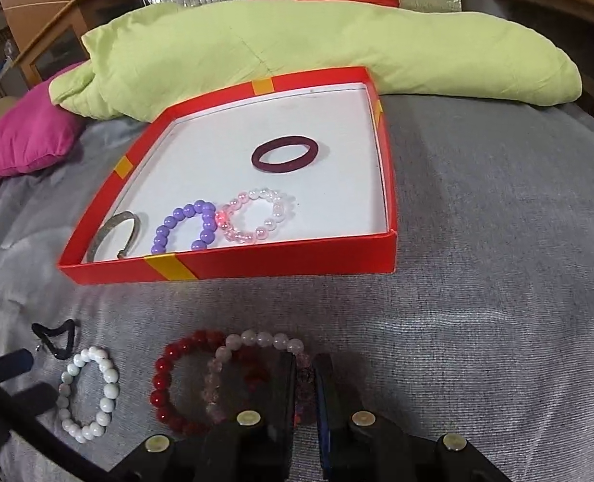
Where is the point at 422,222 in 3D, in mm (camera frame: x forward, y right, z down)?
(170, 77, -13)

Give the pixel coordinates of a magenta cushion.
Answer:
(23,138)

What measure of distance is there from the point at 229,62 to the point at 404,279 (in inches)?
13.71

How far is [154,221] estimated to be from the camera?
22.7 centimetres

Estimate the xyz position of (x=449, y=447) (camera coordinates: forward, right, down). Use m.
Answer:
(0.054, 0.039, 0.051)

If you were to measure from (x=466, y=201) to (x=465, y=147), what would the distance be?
7.5cm

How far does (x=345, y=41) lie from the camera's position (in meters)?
0.29

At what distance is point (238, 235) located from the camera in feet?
0.60

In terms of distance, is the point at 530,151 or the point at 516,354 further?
the point at 530,151

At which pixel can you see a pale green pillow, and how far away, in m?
(297,52), 0.311 m

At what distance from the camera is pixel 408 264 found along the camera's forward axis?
6.01 inches

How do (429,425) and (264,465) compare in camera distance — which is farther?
(429,425)

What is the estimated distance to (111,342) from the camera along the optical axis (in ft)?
0.53

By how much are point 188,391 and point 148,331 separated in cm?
5.2

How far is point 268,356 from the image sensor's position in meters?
0.13

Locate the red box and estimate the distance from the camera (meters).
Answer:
(287, 267), 0.156 meters

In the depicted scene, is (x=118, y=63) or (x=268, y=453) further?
(x=118, y=63)

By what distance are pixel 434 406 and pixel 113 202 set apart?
323 mm

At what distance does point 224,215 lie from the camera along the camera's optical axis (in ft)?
0.64

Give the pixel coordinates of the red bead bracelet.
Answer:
(172, 382)

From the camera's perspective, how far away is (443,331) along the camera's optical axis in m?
0.12

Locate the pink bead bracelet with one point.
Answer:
(248,344)
